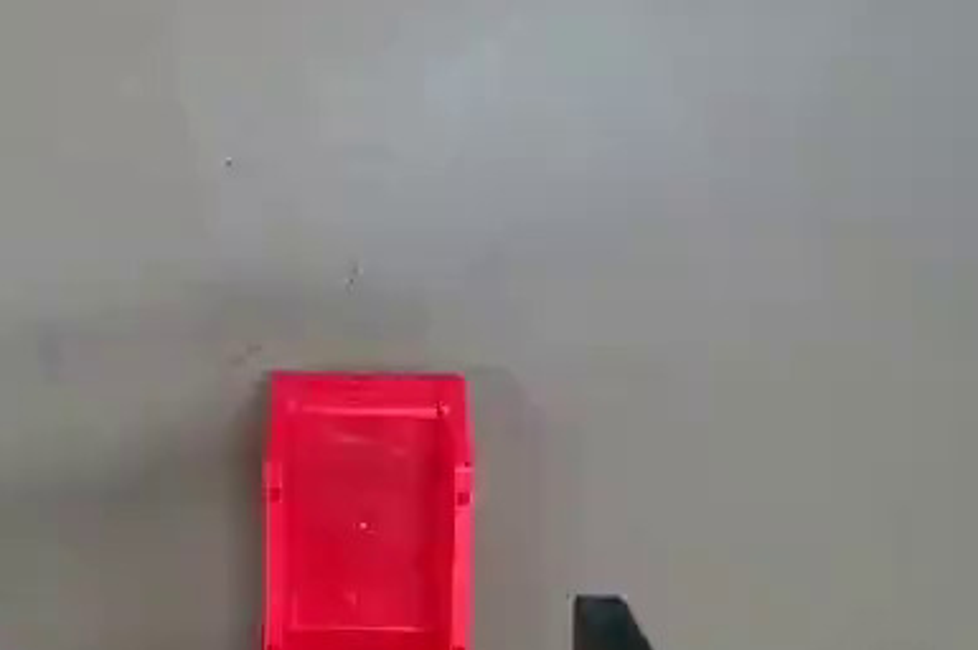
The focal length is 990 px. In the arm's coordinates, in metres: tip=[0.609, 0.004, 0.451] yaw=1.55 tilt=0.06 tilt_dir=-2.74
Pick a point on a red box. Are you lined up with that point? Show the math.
Red box: pixel (369, 455)
Going straight down, the gripper lands at: (351, 307)
Gap right in the image ≈ 0.010 m
Gap up in the image ≈ -0.087 m
Image right, in the arm's axes = (cos(yaw), sin(yaw)) = (cos(1.55), sin(1.55)) = (0.021, 1.000)
Image up, in the arm's axes = (-sin(yaw), cos(yaw)) = (-1.000, 0.021)
Move = gap right × image right + gap up × image up = 0.010 × (0.021, 1.000) + (-0.087) × (-1.000, 0.021) = (0.087, 0.008) m
Goal = tip + move = (0.609, 0.004) + (0.087, 0.008) = (0.696, 0.012) m
Length of the move = √(0.087² + 0.008²) = 0.087 m
Lined up (within 0.02 m)? 0.087 ≥ 0.02, so no
